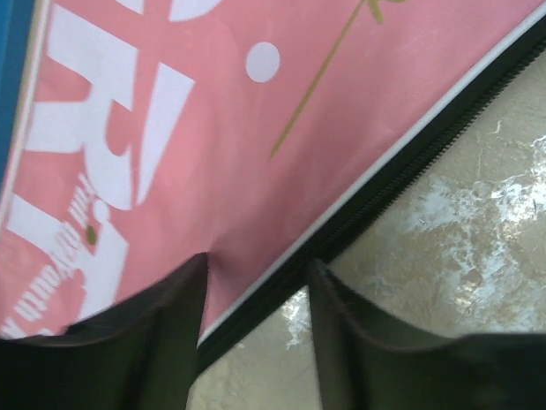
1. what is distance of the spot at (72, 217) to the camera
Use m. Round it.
0.21 m
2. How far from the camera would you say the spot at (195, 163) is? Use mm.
173 mm
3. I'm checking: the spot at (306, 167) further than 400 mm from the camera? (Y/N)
N
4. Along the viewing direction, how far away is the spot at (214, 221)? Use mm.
173 mm
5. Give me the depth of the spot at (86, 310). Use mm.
214 mm
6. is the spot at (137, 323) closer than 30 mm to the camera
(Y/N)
N
